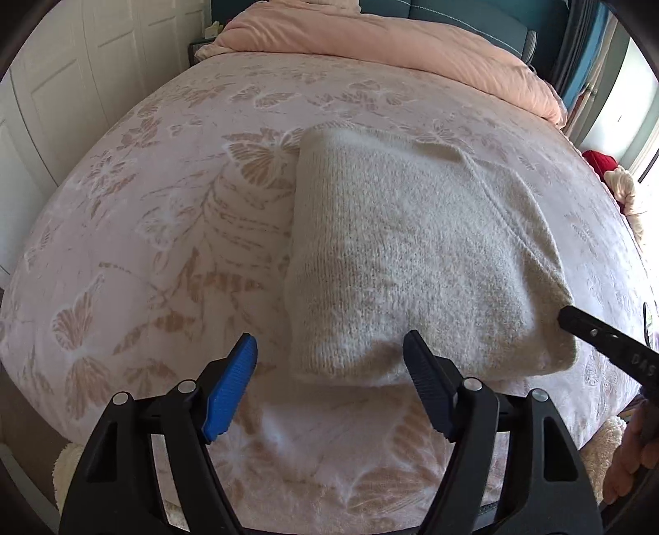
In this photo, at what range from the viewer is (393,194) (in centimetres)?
15.9

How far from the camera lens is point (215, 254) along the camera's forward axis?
0.647 feet

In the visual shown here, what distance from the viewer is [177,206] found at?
220 mm

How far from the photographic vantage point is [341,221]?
0.140 metres

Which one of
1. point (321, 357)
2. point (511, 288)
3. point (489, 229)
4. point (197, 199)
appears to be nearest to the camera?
point (321, 357)

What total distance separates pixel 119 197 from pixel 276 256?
8.63 inches

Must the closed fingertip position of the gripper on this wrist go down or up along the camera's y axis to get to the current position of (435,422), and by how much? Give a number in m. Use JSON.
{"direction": "down", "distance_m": 0.018}

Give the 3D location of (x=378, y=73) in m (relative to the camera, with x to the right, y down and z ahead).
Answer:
(0.137, -0.535, 0.541)

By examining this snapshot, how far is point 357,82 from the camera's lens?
464 mm

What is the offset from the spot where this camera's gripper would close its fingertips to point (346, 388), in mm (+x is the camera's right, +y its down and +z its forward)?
(12, 46, 26)

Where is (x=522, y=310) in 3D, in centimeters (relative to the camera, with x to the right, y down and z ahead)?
(13.4, 2.9, 13.7)

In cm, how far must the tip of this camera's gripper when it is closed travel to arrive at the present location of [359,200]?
8.1

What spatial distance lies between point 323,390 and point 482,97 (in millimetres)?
1041

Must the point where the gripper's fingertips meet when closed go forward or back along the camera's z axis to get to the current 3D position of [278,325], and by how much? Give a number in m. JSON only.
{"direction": "forward", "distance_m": 0.044}

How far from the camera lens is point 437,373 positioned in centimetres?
7.9

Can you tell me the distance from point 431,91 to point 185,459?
0.774m

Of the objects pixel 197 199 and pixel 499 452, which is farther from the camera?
pixel 197 199

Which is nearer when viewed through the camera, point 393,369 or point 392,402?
point 393,369

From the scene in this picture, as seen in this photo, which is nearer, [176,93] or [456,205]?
[456,205]

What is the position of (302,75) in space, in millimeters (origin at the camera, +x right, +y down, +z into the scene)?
(-61, -444, 462)

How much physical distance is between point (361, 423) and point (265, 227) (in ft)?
0.576

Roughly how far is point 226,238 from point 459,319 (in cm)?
18.8

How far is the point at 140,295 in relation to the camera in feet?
0.548

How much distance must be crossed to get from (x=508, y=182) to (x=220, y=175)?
0.320 m

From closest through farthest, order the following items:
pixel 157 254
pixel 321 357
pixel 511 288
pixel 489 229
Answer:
1. pixel 321 357
2. pixel 511 288
3. pixel 489 229
4. pixel 157 254

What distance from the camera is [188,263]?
18.9 cm

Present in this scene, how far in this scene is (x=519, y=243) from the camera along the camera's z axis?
0.163m
